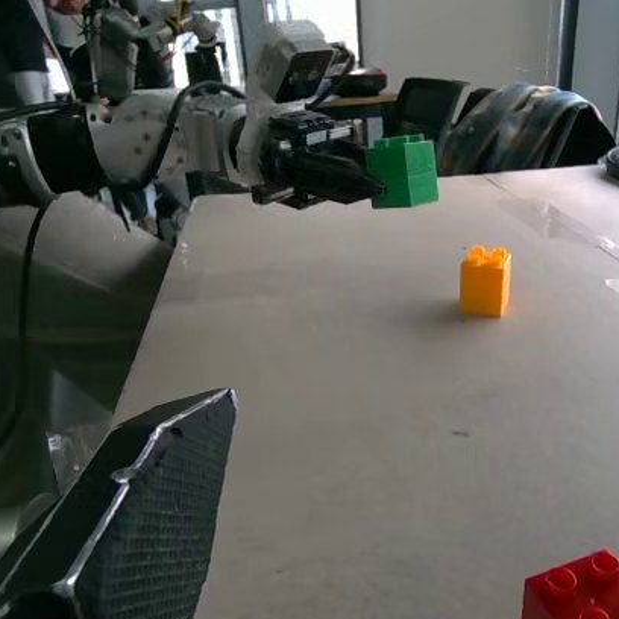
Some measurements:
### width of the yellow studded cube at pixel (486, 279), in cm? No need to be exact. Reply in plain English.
For the yellow studded cube at pixel (486, 279), the width is 3 centimeters.

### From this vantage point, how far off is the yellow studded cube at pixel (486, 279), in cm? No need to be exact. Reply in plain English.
Measured from the camera, the yellow studded cube at pixel (486, 279) is 41 centimeters away.

